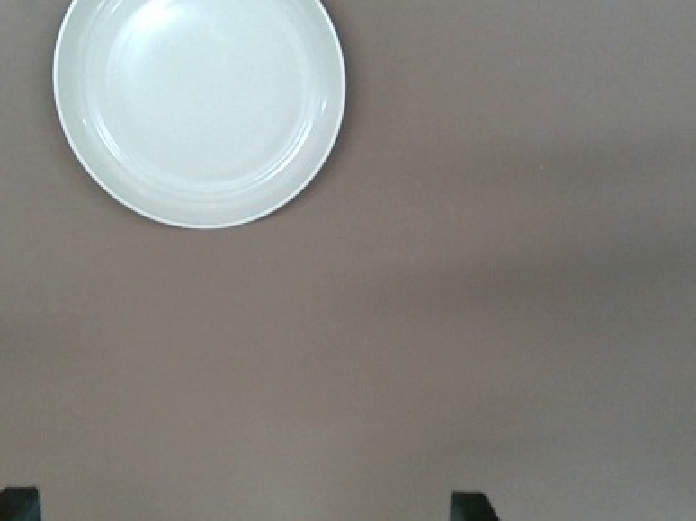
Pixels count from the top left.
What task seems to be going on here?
The gripper may be about to pick up the plate or place something on it, but the photo doesn't make the task certain.
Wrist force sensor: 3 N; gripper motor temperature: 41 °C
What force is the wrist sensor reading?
3 N
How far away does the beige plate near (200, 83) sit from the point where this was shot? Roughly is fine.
It's roughly 49 centimeters from the lens.
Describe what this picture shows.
A pale, glossy round plate sits at the upper left of a plain brownish-grey surface, with two dark gripper tips showing at the bottom edge.
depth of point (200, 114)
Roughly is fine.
49 centimeters.
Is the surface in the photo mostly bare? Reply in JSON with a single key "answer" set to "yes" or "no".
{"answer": "yes"}
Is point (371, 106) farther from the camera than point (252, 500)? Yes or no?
No
